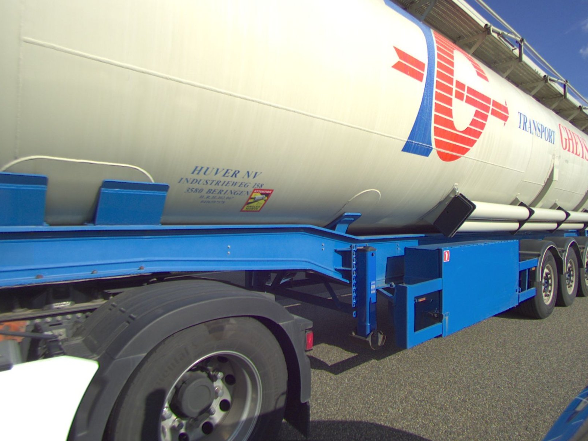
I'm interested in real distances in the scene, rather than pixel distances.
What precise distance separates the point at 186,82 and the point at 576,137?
688cm

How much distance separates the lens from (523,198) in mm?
5223

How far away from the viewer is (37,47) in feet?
4.72

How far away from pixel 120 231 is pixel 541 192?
6047 millimetres

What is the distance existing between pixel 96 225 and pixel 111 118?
61cm

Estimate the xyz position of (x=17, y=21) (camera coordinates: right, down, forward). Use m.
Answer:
(-1.05, -0.73, 1.38)

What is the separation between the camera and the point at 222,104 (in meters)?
1.97

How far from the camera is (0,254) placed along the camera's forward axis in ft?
5.75

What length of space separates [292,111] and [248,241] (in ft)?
3.21

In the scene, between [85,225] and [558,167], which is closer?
[85,225]

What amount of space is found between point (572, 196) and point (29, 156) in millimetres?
8232

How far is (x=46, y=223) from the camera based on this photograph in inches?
72.0

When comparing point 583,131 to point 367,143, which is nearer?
point 367,143

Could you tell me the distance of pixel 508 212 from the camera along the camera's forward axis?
4.61 metres

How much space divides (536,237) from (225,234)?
643cm

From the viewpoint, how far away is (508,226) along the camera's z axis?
4.96 meters

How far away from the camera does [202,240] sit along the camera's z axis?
8.12ft

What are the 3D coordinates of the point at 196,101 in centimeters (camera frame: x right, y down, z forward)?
(-51, -60, 190)

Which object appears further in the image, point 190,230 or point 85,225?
point 190,230

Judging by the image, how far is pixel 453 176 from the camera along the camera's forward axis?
385 centimetres

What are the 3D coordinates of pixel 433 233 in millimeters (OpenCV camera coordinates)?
(1639, 142, 4290)

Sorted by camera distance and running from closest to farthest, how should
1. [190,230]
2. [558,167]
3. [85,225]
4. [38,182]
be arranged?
[38,182] → [85,225] → [190,230] → [558,167]

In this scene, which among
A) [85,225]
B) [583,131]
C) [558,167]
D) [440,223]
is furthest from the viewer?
[583,131]
